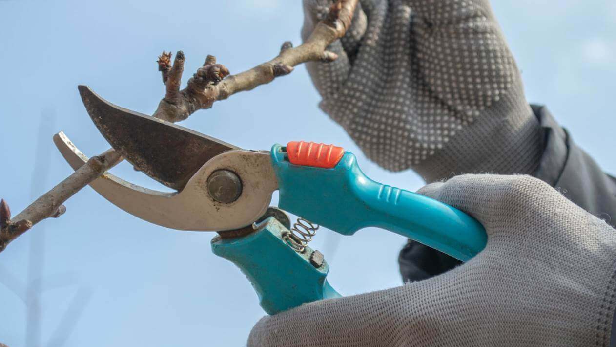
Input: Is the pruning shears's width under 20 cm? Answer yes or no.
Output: Yes.
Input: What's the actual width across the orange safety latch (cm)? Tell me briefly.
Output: The estimated width of the orange safety latch is 0.9 cm.
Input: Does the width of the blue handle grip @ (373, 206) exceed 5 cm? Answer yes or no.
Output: No.
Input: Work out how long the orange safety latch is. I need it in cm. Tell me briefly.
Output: Measured end to end, the orange safety latch is approximately 2.1 cm.
